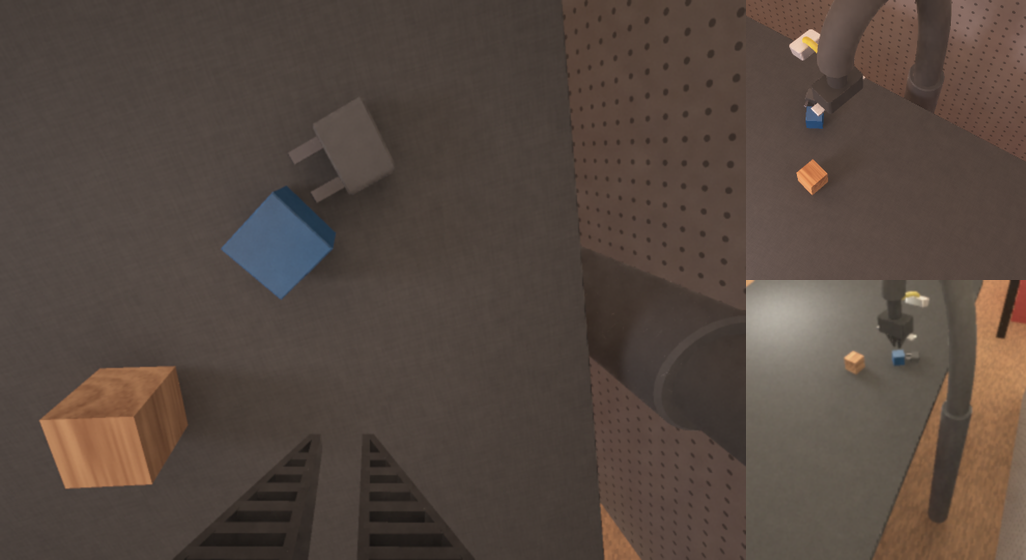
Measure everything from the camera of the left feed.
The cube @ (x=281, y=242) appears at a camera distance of 6.7in.
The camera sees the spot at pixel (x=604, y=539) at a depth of 50.9in.
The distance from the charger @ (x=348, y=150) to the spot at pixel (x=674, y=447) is 35.9in.
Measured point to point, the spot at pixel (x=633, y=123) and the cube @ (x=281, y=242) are 26.7in apart.
